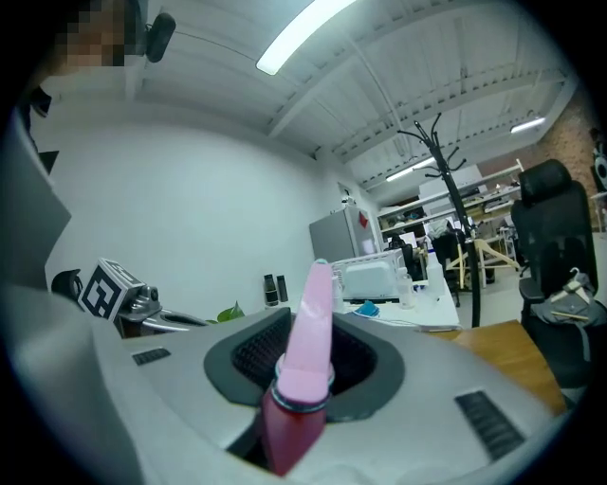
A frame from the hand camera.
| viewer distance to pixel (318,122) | 1.65 m. |
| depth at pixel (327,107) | 1.41 m. |
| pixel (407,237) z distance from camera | 2.41 m. |
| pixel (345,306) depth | 0.73 m. |
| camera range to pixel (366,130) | 1.80 m. |
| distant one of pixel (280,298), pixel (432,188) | Pixel (432,188). |
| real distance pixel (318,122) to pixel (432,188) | 3.25 m. |
